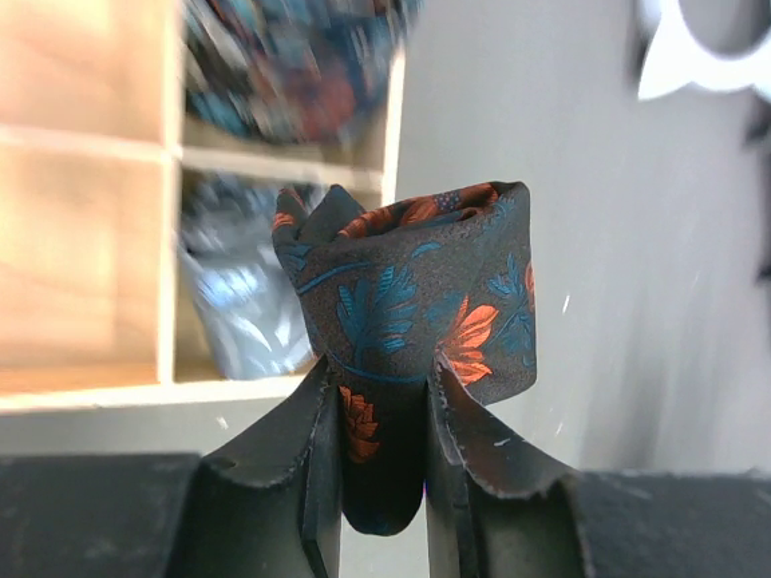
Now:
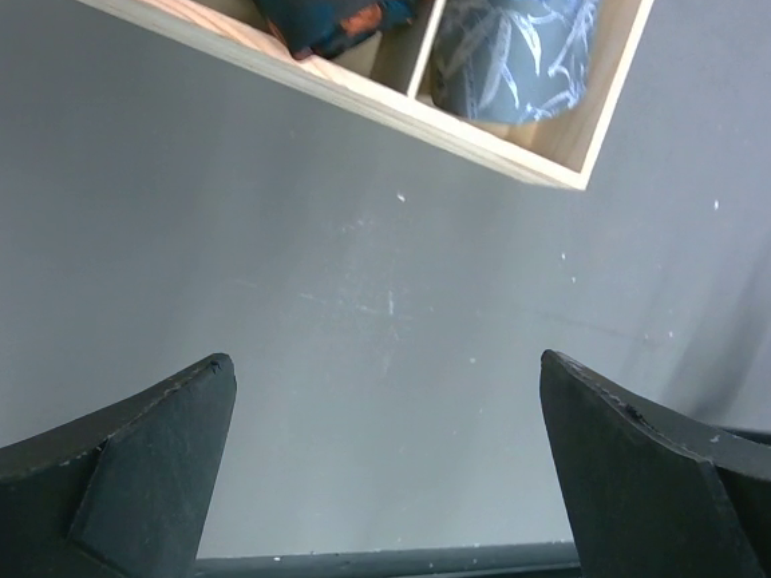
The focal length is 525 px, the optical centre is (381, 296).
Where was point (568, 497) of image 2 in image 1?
on the gripper
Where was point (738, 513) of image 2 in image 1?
on the gripper
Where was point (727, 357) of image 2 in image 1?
[629, 429]
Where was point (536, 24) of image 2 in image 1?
[244, 318]
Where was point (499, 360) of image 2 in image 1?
hidden
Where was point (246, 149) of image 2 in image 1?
[54, 444]
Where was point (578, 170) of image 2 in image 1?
hidden
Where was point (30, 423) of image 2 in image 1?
out of view
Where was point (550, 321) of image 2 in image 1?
hidden
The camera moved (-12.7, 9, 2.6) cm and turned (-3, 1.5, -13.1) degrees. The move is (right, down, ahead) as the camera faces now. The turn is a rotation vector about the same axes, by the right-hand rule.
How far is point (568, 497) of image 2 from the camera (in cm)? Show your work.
Same point in image 1: it moves with the camera, so can't triangulate
Estimated depth: about 12.5 cm
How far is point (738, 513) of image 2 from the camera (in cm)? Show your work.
Same point in image 1: it moves with the camera, so can't triangulate
Estimated depth: about 6.4 cm
